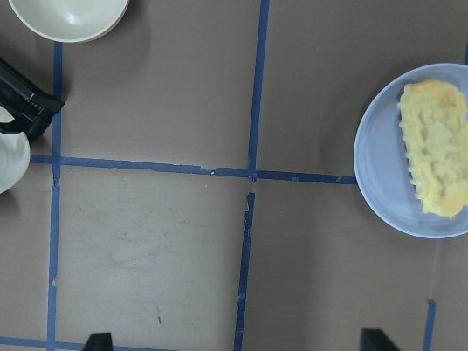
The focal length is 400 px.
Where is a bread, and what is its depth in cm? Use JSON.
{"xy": [437, 130], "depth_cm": 43.6}
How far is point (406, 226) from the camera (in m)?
0.48
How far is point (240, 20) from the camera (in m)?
0.47
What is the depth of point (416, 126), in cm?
44.0
